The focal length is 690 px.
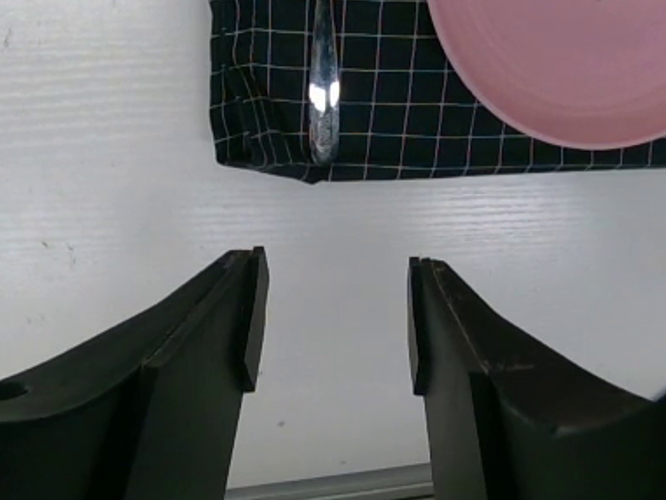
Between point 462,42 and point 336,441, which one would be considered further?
point 336,441

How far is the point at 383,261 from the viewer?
375mm

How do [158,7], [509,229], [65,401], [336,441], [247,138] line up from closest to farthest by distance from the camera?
[65,401], [158,7], [247,138], [509,229], [336,441]

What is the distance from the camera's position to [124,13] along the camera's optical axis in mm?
297

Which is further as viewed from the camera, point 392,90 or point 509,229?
point 509,229

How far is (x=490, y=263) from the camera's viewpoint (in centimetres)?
38.6

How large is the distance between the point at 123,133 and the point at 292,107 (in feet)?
0.263

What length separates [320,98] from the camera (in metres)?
0.322

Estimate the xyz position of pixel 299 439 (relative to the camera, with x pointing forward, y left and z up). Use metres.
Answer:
(0.423, 0.019, -0.113)

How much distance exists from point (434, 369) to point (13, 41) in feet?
0.857

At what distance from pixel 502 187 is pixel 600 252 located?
0.079 meters

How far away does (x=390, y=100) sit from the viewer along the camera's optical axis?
0.329m

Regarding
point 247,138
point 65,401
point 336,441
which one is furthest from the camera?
point 336,441

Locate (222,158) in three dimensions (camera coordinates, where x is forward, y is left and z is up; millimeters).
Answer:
(325, 52, 44)

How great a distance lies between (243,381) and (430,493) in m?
0.351

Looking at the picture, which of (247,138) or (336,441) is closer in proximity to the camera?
(247,138)

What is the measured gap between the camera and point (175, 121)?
1.059ft

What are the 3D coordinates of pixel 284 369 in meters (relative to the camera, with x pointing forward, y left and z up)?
(0.398, 0.027, -0.067)

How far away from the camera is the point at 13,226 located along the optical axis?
335 millimetres

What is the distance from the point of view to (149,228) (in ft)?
1.135

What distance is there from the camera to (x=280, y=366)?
0.396 metres

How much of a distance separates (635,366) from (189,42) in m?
0.337

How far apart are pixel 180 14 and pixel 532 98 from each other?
0.173 m
